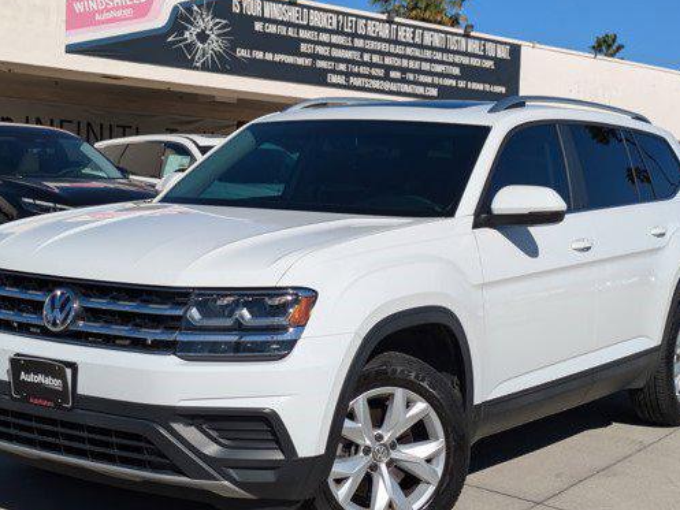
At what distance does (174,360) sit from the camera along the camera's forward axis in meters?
3.83

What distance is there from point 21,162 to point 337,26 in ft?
60.2

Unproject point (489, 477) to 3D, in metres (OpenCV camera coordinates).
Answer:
(0.71, 1.06, 5.37)

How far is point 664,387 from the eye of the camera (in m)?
6.37

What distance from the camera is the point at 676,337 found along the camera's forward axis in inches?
253

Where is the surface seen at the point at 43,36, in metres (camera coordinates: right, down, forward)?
(-5.93, -4.37, 22.66)

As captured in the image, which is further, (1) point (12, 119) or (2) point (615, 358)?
(1) point (12, 119)

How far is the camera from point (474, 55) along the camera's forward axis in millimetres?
31319

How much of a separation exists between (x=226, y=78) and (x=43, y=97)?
14.6ft

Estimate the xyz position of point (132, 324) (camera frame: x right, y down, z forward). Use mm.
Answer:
(-725, 243, 3948)

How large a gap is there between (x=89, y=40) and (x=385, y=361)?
67.1ft

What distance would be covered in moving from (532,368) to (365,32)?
24437 millimetres

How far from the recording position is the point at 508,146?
17.2 ft

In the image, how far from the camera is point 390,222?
464 cm

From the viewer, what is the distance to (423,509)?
4328 millimetres

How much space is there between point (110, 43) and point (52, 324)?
20.7 meters

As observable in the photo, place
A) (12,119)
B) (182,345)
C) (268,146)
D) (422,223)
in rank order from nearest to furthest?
(182,345), (422,223), (268,146), (12,119)

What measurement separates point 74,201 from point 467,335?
18.7 ft

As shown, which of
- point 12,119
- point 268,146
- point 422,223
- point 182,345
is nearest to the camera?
point 182,345

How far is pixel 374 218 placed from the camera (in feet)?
15.6

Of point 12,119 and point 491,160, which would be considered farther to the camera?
point 12,119

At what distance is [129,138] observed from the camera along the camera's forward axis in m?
14.5

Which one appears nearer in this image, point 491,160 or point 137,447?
point 137,447
